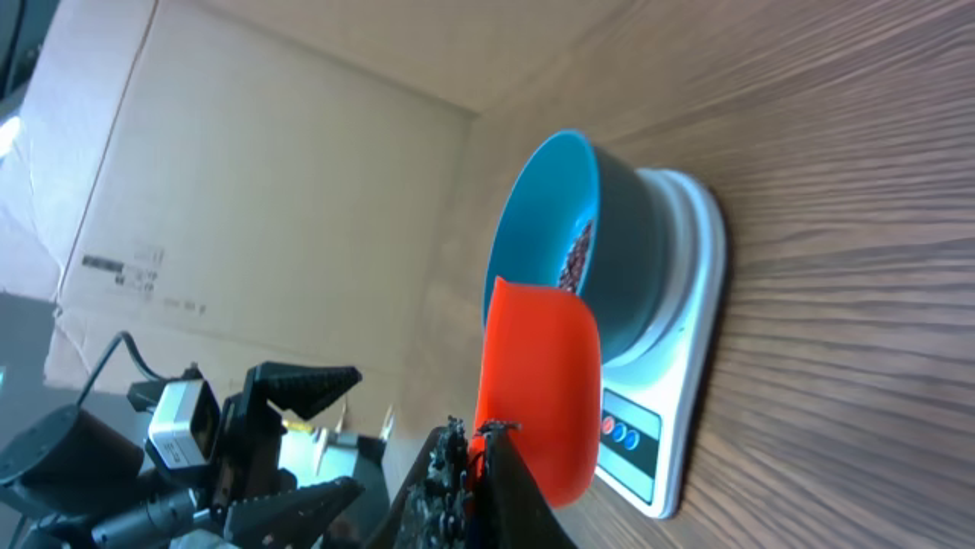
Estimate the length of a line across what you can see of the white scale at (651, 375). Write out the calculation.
Real size ≈ 20.9 cm
Opposite edges: (632, 501), (688, 177)
Apparent size = √((688 − 632)² + (501 − 177)²) = 329 px
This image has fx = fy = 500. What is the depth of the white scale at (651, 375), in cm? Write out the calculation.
Depth = focal length × real size / apparent size = 500 × 20.9 / 329 = 31.8 cm
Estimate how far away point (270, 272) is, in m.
1.064
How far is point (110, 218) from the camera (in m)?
0.979
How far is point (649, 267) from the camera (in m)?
0.278
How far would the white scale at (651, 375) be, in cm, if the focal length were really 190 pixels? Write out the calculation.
Depth = focal length × real size / apparent size = 190 × 20.9 / 329 = 12.1 cm
